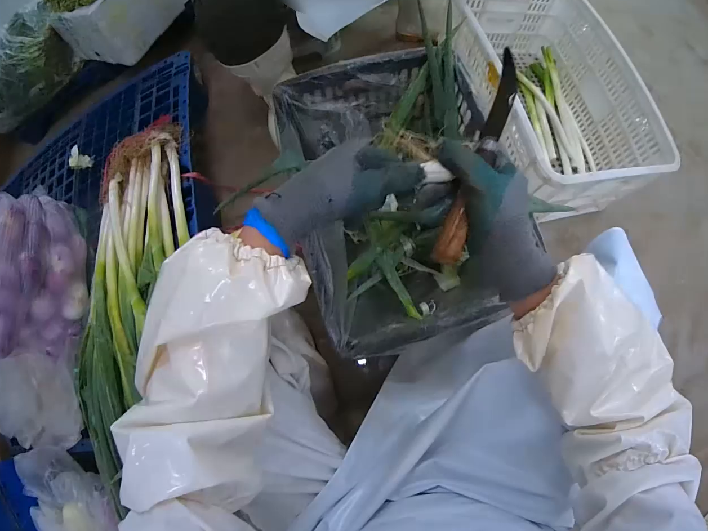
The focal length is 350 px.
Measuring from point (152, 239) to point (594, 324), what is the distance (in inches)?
28.93

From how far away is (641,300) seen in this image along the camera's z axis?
0.272 m

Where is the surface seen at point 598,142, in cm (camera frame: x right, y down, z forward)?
(64.6, -35.2, 72.4)

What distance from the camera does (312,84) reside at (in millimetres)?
563

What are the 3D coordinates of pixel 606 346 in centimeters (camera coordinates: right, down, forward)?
(20.5, 6.6, 22.3)

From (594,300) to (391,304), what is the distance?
40.8cm

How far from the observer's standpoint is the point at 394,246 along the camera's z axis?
2.246ft

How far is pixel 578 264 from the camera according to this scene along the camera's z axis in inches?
9.25

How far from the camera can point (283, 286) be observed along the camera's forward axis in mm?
254

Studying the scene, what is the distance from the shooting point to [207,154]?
2.926 feet

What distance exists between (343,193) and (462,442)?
0.299 metres

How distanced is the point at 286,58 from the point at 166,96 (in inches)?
14.46

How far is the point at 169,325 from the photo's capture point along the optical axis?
22.1cm

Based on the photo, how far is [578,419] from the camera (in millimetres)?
233

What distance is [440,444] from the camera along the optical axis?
350 millimetres

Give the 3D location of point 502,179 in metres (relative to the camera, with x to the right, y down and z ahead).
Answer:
(0.125, -0.075, 0.269)
